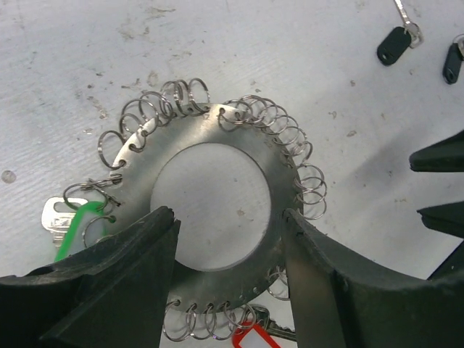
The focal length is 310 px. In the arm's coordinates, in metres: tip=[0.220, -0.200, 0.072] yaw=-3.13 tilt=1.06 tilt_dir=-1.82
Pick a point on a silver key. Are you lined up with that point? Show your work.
Silver key: pixel (462, 43)
Going straight down, the gripper lands at: (190, 213)
Offset right in the image ~ 0.290 m
Offset up in the image ~ 0.182 m
Image right, in the arm's axes = (cos(yaw), sin(yaw)) = (cos(-3.13), sin(-3.13)) = (-1.000, -0.012)
Image up, in the arm's axes = (-sin(yaw), cos(yaw)) = (0.012, -1.000)
Move = offset right * image right + offset up * image up = 0.290 * (-1.000, -0.012) + 0.182 * (0.012, -1.000) = (-0.288, -0.185) m
New position = tip + move = (0.220, -0.200) + (-0.288, -0.185) = (-0.068, -0.385) m
Distance to move = sqrt((-0.288)**2 + (-0.185)**2) = 0.342 m
Lined up (within 0.02 m)? 0.342 >= 0.02, so no
